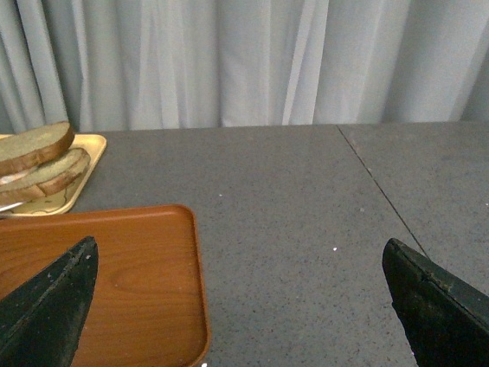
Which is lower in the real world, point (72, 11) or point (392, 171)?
Point (392, 171).
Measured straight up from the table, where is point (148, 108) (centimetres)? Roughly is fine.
5 cm.
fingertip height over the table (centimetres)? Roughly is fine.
24 cm.
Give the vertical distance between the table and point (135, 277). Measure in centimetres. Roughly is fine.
0 cm.
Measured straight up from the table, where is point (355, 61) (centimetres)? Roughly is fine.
14 cm.
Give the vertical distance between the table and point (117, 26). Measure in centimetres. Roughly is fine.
20 cm.
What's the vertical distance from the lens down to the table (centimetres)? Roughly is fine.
32 cm.
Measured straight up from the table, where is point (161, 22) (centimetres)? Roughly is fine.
20 cm.
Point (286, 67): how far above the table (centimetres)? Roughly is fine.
13 cm.
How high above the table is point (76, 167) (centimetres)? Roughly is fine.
6 cm.
